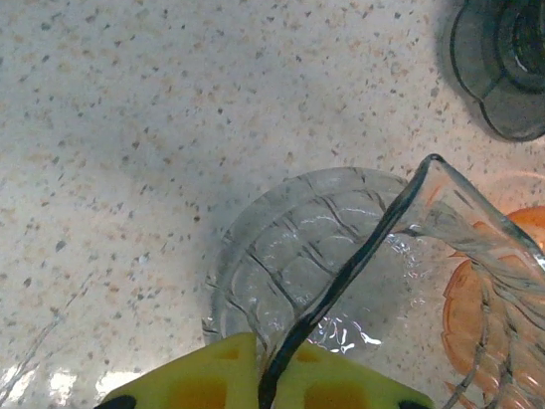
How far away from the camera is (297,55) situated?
0.17m

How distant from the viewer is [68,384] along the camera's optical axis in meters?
0.15

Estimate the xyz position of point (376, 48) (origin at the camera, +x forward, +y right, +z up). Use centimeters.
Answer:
(17.7, 4.7, 7.0)

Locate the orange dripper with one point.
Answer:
(543, 245)

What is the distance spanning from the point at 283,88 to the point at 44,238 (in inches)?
4.51

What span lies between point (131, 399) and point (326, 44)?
156 millimetres

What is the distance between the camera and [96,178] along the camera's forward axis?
0.15 m

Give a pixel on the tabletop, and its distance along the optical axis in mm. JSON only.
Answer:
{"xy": [91, 126], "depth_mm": 148}

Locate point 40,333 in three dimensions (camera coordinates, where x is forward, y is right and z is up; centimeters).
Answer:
(14.9, -9.3, -5.2)

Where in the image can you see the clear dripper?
(320, 266)

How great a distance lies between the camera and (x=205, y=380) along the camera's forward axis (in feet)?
0.23

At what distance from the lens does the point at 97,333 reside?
0.15m

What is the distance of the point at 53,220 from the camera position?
147 millimetres

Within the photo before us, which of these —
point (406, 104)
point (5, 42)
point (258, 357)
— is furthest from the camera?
point (406, 104)

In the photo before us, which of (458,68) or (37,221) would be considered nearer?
(37,221)

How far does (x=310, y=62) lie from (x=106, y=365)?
0.509 ft

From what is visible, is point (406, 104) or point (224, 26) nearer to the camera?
point (224, 26)

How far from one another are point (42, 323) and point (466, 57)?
8.46 inches

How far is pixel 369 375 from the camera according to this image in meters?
0.07

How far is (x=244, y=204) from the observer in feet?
0.55
